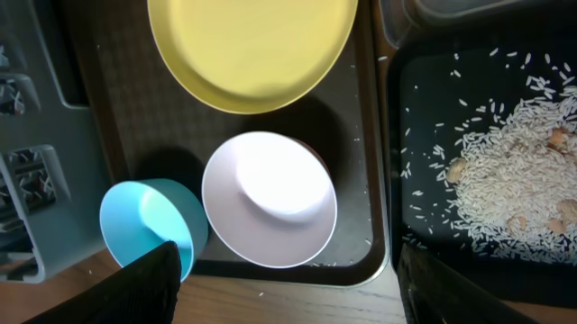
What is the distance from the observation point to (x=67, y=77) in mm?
314

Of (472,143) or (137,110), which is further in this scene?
(137,110)

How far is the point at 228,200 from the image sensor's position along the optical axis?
283 millimetres

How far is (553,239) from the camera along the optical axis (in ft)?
0.726

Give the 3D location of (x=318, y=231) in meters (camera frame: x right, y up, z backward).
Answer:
(0.029, -0.062, -0.256)

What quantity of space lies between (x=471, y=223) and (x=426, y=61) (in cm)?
13.6

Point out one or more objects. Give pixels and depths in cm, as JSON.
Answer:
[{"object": "light-blue bowl", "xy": [145, 220], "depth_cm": 35.2}, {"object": "black tray", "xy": [423, 135], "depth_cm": 23.3}, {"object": "yellow plate", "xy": [253, 45], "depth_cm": 25.7}]

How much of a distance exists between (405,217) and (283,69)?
16.7cm

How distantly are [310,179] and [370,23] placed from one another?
13.6 cm

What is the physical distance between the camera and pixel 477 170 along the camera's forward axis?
0.225m

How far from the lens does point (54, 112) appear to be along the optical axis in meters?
0.301

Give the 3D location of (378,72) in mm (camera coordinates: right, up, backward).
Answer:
(73, 70, -232)

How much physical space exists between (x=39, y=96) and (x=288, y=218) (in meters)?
0.277

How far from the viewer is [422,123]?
232 mm

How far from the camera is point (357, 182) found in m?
0.260

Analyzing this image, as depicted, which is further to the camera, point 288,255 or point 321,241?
point 288,255

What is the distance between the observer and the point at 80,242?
1.033ft
